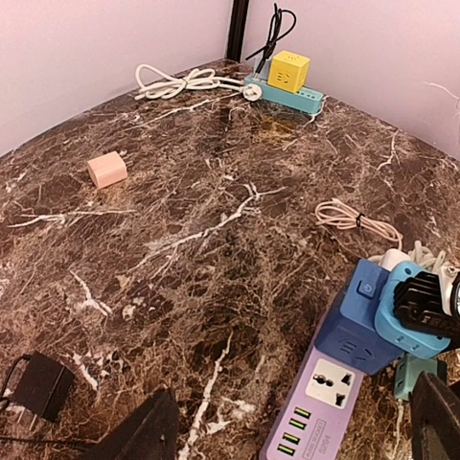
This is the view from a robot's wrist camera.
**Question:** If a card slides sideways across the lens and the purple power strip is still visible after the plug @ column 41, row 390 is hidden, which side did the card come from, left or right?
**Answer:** Left

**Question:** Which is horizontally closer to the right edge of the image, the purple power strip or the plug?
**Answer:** The purple power strip

